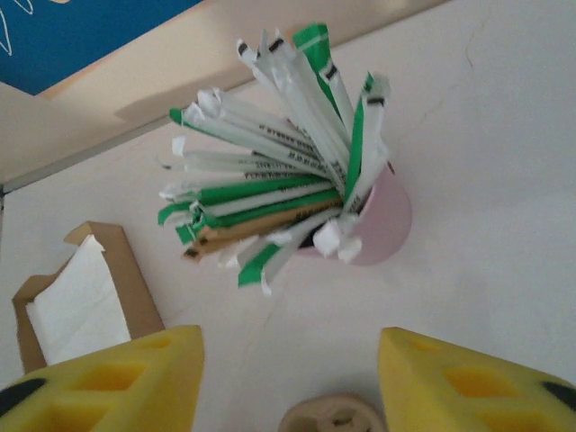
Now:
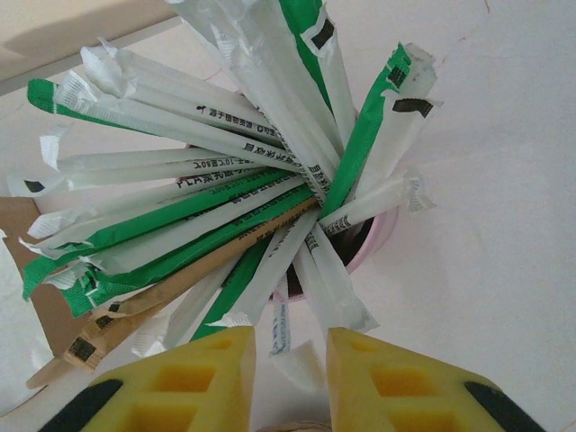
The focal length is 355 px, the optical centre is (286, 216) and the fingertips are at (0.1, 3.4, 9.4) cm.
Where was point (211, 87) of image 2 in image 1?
[269, 114]
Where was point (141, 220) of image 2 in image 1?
[225, 191]
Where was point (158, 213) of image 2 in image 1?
[234, 189]
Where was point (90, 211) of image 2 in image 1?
[196, 181]
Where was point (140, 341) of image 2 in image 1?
[222, 258]
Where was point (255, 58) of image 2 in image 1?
[294, 85]
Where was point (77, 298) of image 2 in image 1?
[185, 233]
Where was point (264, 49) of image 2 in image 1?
[299, 80]
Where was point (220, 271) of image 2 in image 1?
[272, 232]
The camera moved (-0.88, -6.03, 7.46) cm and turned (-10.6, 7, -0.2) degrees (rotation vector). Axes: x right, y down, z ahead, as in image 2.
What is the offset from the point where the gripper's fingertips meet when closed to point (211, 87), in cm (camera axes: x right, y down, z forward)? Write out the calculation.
Same point in image 1: (269, 114)
Lens distortion: small
With the camera's turn undone = (269, 114) rotated by (10.6, -7, 0.2) degrees = (222, 36)
Disparity in y = 36 − 87 = -51 px
Pixels from centre = 36 − 216 = -180 px
Depth = (focal length × move down − pixels from centre × move ahead) ÷ disparity = (355 × (-6.03) − (-180) × 7.46) ÷ (-51) = (-2140.65 − (-1342.8)) ÷ (-51) = -797.85 ÷ (-51) = 15.6 cm
Right of the camera = (x − centre x) × depth ÷ focal length = (211 − 286) × 15.6 ÷ 355 = -3.3 cm
Down from the camera = (y − centre y) × depth ÷ focal length = (87 − 216) × 15.6 ÷ 355 = -5.7 cm
From the fingertips = (right, down, depth) − fingertips = (-3.3, -5.7, 15.6) − (0.1, 3.4, 9.4) = (-3.4, -9.1, 6.2) cm
Would the fingertips close on that exact spot? no
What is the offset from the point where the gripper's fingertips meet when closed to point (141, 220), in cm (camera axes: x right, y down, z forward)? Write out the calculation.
Same point in image 1: (225, 191)
Lens distortion: small
With the camera's turn undone = (225, 191) rotated by (10.6, -7, 0.2) degrees = (177, 121)
Disparity in y = 121 − 220 = -99 px
Pixels from centre = 121 − 216 = -95 px
Depth = (focal length × move down − pixels from centre × move ahead) ÷ disparity = (355 × (-6.03) − (-95) × 7.46) ÷ (-99) = (-2140.65 − (-708.7)) ÷ (-99) = -1431.95 ÷ (-99) = 14.5 cm
Right of the camera = (x − centre x) × depth ÷ focal length = (141 − 286) × 14.5 ÷ 355 = -5.9 cm
Down from the camera = (y − centre y) × depth ÷ focal length = (220 − 216) × 14.5 ÷ 355 = 0.2 cm
From the fingertips = (right, down, depth) − fingertips = (-5.9, 0.2, 14.5) − (0.1, 3.4, 9.4) = (-6.0, -3.2, 5.1) cm
Would the fingertips close on that exact spot? no
